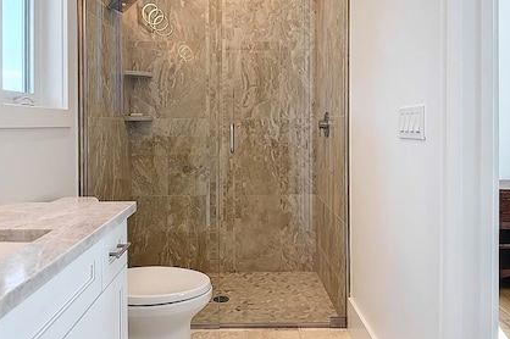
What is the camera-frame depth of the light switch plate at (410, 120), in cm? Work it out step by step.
Opposite edges: (413, 105), (413, 140)
Actual size across the line of sight ≈ 11.0 cm
Apparent size = 140 - 105 = 35 px
Focal length ≈ 500 px
Depth = focal length · actual size / apparent size = 500 · 11.0 / 35 = 157.1 cm
